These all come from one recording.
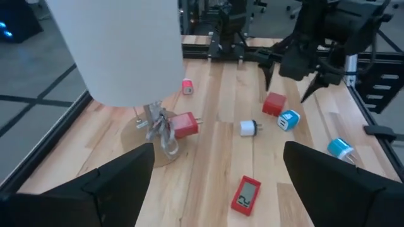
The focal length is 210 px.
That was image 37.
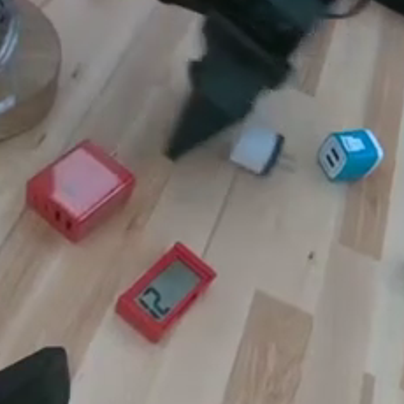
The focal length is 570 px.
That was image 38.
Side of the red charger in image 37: right.
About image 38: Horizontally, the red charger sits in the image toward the left.
